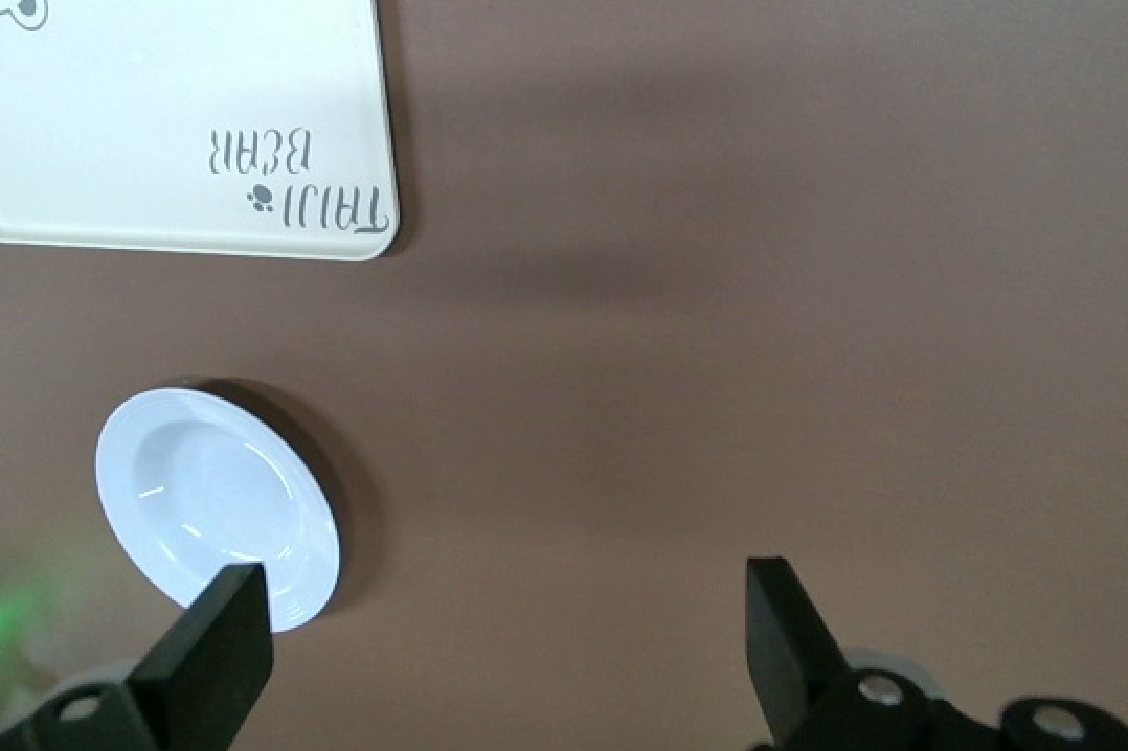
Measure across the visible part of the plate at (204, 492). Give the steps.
Actual span ≈ 21.7 cm
Edge pixels: (116, 410), (317, 611)
Span in the image = sqrt((317 - 116)^2 + (611 - 410)^2) = 284 px
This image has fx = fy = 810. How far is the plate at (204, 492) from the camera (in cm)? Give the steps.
Depth = focal length * actual span / span in the image = 810 * 21.7 / 284 = 61.9 cm
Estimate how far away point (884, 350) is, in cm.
45.6
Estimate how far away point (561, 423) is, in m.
0.536
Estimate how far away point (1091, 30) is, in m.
0.377
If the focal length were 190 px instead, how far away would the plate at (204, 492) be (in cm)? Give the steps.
Depth = focal length * actual span / span in the image = 190 * 21.7 / 284 = 14.5 cm
